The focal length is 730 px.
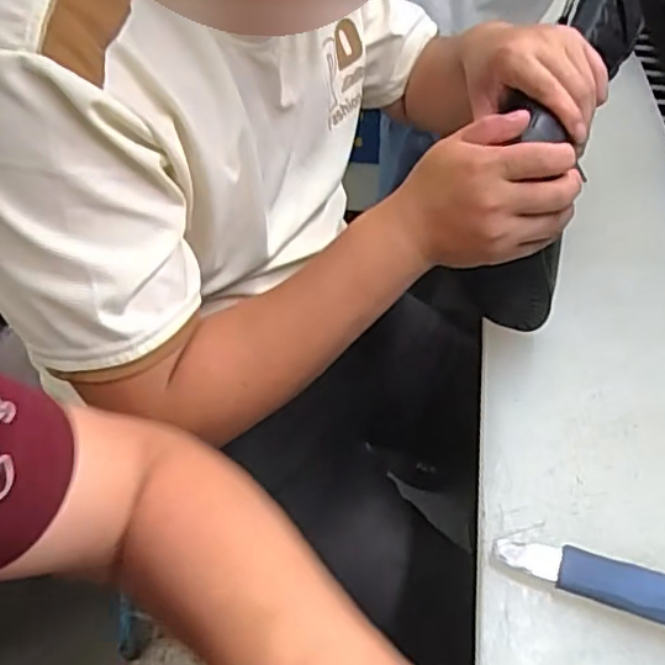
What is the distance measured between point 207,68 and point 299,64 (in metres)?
0.138

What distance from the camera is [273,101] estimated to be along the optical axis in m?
0.623

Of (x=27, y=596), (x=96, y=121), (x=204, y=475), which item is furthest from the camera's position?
(x=27, y=596)

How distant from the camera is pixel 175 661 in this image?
1.279 metres

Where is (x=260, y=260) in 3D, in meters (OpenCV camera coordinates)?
(-0.061, -0.064, 0.641)

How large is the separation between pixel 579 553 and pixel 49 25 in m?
0.463

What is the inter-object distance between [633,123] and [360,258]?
25.12 inches

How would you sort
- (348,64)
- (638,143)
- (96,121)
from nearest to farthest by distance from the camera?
(96,121) → (348,64) → (638,143)

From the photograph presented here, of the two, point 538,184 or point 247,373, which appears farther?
point 247,373

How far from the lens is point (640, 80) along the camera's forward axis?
39.83 inches

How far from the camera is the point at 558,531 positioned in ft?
1.699

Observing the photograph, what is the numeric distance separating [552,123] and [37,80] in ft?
1.125

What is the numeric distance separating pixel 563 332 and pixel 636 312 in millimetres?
95

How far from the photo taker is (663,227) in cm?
81.5

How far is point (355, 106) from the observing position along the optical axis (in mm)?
741

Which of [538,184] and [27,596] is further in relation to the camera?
[27,596]

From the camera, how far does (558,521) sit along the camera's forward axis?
52.2cm

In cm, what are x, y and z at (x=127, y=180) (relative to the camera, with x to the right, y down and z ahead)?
(-13.1, -9.9, 48.0)

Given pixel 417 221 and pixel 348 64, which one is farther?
pixel 348 64

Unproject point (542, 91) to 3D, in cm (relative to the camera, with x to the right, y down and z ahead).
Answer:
(15.4, -17.7, 51.0)

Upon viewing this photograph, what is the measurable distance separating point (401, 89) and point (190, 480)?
1.769 feet

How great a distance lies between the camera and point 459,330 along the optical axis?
929mm

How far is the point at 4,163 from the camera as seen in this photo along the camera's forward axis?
44.8 centimetres
